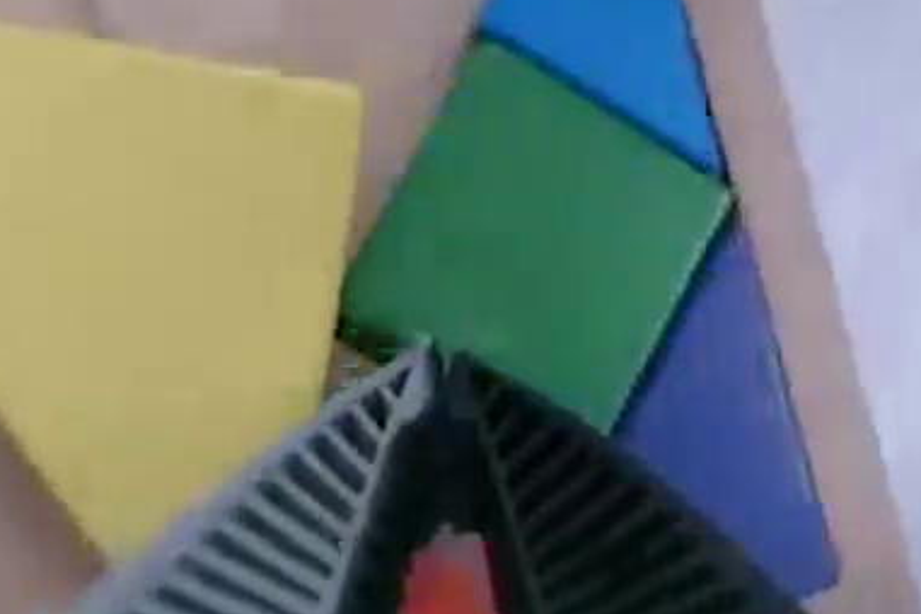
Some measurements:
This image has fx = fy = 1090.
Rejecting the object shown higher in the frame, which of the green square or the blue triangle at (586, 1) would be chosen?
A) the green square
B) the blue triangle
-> A) the green square
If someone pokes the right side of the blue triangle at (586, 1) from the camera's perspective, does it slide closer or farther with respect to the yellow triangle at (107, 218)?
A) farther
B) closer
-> B) closer
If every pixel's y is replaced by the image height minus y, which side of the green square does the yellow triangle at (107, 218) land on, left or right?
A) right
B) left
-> B) left
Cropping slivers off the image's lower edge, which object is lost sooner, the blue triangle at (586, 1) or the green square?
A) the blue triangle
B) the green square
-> B) the green square
